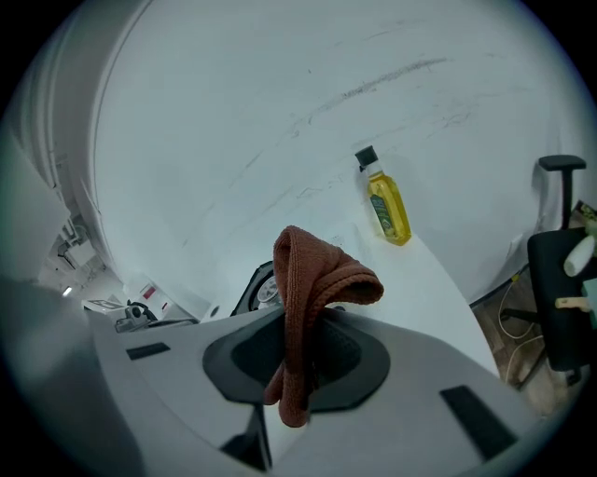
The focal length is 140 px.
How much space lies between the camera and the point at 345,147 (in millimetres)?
248

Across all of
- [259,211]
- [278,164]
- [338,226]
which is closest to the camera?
[278,164]

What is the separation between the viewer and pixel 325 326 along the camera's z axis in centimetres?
7.8

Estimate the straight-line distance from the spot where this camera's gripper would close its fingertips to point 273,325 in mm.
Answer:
32

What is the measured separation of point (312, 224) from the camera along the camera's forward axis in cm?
35.3

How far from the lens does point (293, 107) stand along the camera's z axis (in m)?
0.221

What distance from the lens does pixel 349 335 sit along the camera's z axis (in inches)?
2.42

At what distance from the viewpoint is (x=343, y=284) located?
0.090m

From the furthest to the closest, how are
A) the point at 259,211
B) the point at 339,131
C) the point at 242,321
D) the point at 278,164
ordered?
1. the point at 259,211
2. the point at 278,164
3. the point at 339,131
4. the point at 242,321

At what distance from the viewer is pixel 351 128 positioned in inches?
8.87

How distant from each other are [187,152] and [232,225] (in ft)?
0.839

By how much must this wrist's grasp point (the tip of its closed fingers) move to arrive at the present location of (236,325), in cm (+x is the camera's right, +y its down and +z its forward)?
(-2.8, -0.5, -4.1)

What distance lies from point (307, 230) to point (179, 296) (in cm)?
125.6

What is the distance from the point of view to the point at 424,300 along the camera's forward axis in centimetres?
15.7

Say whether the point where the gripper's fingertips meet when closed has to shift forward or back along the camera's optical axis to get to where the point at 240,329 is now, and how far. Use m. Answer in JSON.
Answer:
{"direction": "back", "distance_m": 0.044}

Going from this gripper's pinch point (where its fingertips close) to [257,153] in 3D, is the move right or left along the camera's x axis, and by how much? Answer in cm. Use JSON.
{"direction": "left", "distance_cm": 8.8}

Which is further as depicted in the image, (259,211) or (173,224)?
(173,224)

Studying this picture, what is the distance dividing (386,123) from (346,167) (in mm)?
123

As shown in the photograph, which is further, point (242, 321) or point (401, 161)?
point (401, 161)

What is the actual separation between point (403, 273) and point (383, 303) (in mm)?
67

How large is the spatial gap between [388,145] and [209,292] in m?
0.965

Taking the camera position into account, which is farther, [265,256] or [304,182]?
[265,256]

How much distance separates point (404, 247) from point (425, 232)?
11.6 cm

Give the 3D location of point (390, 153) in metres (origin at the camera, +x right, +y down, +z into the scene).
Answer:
(0.184, -0.173, 0.232)

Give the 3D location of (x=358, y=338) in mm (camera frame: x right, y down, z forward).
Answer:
(29, 50, 58)

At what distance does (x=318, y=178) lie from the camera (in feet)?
0.958

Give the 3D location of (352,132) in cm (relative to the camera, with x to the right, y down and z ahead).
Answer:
(10.2, -20.8, 23.0)
